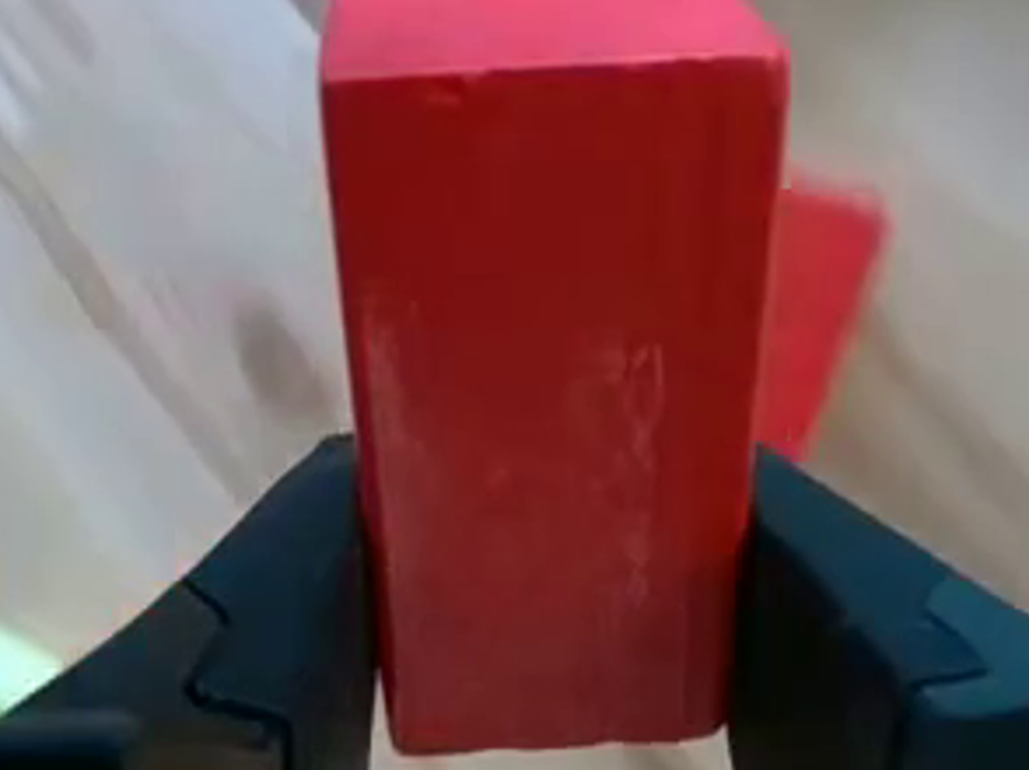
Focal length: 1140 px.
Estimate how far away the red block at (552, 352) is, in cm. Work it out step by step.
Actual span ≈ 2.9 cm
Endpoints: (352, 365), (764, 340)
Apparent span = √((764 - 352)² + (365 - 340)²) = 413 px
Depth = focal length · actual span / apparent span = 1140 · 2.9 / 413 = 8.0 cm
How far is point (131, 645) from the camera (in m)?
0.067
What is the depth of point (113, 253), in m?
0.317
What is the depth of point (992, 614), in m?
0.069
